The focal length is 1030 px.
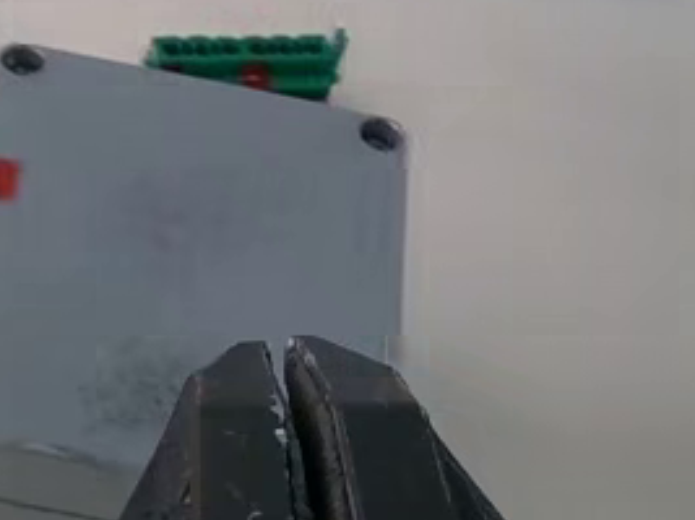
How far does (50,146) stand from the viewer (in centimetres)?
14.6

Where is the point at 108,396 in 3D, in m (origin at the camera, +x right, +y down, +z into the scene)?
(-0.029, 0.017, 0.122)

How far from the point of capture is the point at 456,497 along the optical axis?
0.07 meters

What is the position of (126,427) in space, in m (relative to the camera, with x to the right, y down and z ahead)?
(-0.026, 0.020, 0.120)

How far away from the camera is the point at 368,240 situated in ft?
0.53

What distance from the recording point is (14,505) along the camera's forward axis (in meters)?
0.12

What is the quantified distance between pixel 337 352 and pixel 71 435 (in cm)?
4.3

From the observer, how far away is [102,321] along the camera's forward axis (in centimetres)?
12.9

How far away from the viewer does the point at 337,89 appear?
23.8 centimetres

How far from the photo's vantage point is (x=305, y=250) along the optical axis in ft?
0.50

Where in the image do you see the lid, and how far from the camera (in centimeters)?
(141, 248), 13.8 centimeters

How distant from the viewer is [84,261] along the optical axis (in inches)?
5.27

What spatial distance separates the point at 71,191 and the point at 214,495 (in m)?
0.09
